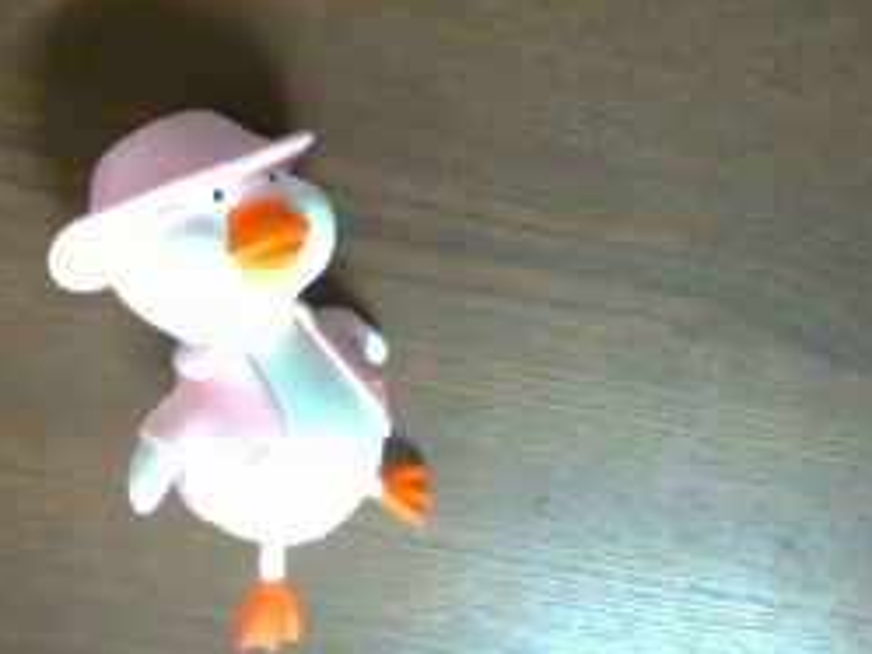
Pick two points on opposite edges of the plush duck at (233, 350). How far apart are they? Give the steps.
Actual span ≈ 10.5 cm
Endpoints: (153, 122), (301, 545)
Span in pixels = √((301 − 153)² + (545 − 122)²) = 448 px
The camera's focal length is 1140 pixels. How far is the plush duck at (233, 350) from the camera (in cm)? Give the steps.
Depth = focal length × actual span ÷ span in pixels = 1140 × 10.5 ÷ 448 = 26.7 cm
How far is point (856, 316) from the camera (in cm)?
31.6
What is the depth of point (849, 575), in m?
0.326
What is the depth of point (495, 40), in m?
0.299
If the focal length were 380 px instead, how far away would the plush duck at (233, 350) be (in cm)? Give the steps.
Depth = focal length × actual span ÷ span in pixels = 380 × 10.5 ÷ 448 = 8.9 cm
